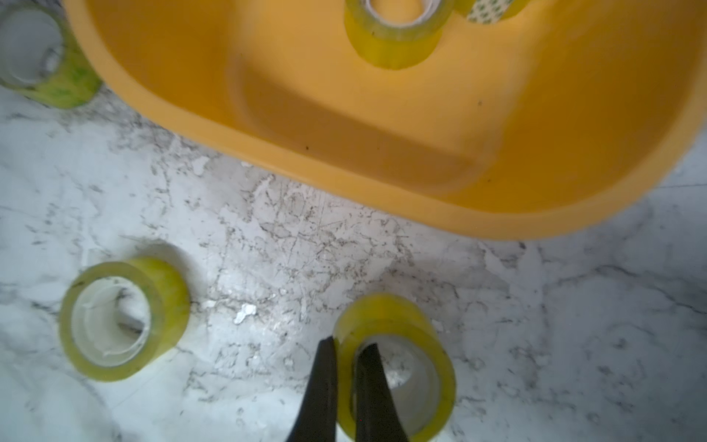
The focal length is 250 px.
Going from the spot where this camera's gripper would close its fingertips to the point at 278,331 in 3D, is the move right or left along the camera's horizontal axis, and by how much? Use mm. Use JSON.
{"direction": "left", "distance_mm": 34}

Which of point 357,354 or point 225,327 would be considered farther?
point 225,327

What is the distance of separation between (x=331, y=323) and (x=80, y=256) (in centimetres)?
13.3

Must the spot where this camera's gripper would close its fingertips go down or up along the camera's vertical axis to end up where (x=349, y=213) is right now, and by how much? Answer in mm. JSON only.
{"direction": "up", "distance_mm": 52}

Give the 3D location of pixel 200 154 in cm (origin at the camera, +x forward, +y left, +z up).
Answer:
(12.7, 7.4, 2.9)

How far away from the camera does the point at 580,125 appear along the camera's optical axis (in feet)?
0.287

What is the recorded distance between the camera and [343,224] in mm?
124

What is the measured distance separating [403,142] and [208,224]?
0.346ft

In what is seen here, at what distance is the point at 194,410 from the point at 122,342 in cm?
4.6

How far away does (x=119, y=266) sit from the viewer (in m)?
0.108

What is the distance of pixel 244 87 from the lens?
0.123 m

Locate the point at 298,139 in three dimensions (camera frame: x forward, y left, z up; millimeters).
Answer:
(123, 23, 36)

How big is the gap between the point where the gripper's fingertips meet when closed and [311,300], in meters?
0.035

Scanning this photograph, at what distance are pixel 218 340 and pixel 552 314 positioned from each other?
16.4 cm

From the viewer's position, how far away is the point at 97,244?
0.417ft

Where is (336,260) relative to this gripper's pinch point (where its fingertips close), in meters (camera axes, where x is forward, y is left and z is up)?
(0.028, 0.005, 0.030)

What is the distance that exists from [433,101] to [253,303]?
5.09 inches

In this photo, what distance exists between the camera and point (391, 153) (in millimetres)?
122

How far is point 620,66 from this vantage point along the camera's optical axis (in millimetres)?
80

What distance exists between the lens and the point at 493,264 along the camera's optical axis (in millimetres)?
121

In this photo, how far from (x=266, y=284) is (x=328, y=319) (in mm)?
35

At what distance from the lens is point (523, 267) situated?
121mm

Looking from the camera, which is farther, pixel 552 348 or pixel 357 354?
pixel 552 348

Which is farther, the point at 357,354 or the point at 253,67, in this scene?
the point at 253,67

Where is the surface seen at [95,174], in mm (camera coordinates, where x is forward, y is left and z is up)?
(129, 131, 20)
